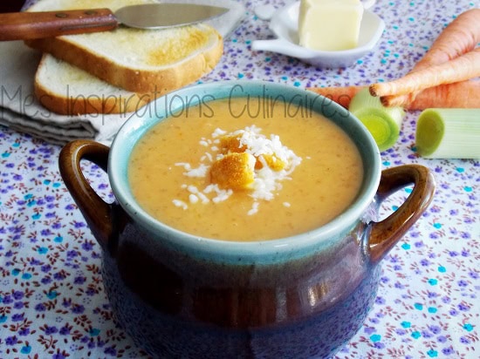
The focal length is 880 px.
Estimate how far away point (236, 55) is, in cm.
61.8
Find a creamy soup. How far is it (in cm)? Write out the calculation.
Location: (245, 172)
Opposite edges: (128, 170), (362, 172)
Size in pixels = √((362 − 128)² + (172 − 170)²) = 234 px
Real size ≈ 10.5 cm
Distance from the camera = focal length × real size ÷ size in pixels = 880 × 10.5 ÷ 234 = 39.5 cm
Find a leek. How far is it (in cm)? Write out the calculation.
Location: (377, 118)
Opposite edges: (356, 94), (396, 140)
Size in pixels = √((396 − 356)² + (140 − 94)²) = 61 px
Real size ≈ 3.7 cm
Distance from the camera = focal length × real size ÷ size in pixels = 880 × 3.7 ÷ 61 = 53.4 cm
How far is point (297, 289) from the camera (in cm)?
37.0
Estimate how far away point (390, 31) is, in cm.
64.4
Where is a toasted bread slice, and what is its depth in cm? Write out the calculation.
Location: (81, 91)
Opposite edges: (35, 79), (146, 104)
Size in pixels = √((146 − 35)² + (104 − 79)²) = 114 px
Real size ≈ 7.2 cm
Distance from the camera = focal length × real size ÷ size in pixels = 880 × 7.2 ÷ 114 = 55.6 cm
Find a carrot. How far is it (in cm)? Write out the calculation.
Location: (338, 93)
Opposite edges: (307, 89), (355, 94)
Size in pixels = √((355 − 307)² + (94 − 89)²) = 48 px
Real size ≈ 3.1 cm
Distance from the camera = focal length × real size ÷ size in pixels = 880 × 3.1 ÷ 48 = 56.8 cm
